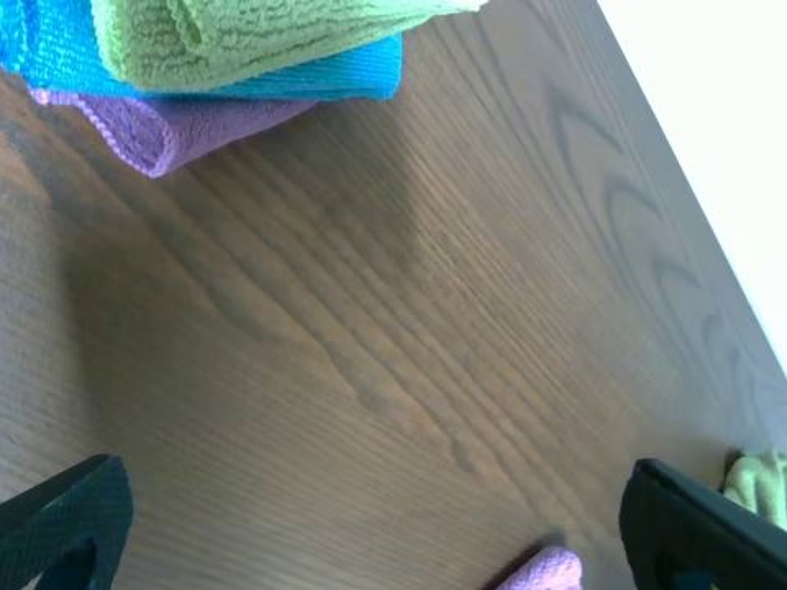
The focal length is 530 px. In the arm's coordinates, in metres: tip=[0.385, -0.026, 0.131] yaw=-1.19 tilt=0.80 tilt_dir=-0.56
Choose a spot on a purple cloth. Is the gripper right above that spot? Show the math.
Purple cloth: pixel (161, 131)
Going straight down, the gripper lands at: (130, 376)
Gap right in the picture: about 0.002 m
Gap up in the picture: about 0.089 m
Picture right, in the arm's axes = (cos(yaw), sin(yaw)) = (cos(-1.19), sin(-1.19)) = (0.372, -0.928)
Picture up, in the arm's axes = (-sin(yaw), cos(yaw)) = (0.928, 0.372)
Move = gap right * picture right + gap up * picture up = 0.002 * (0.372, -0.928) + 0.089 * (0.928, 0.372) = (0.083, 0.031) m
New position = tip + move = (0.385, -0.026) + (0.083, 0.031) = (0.468, 0.005) m
Length of the move = sqrt(0.083^2 + 0.031^2) = 0.089 m
Lined up (within 0.02 m)? 0.089 >= 0.02, so no
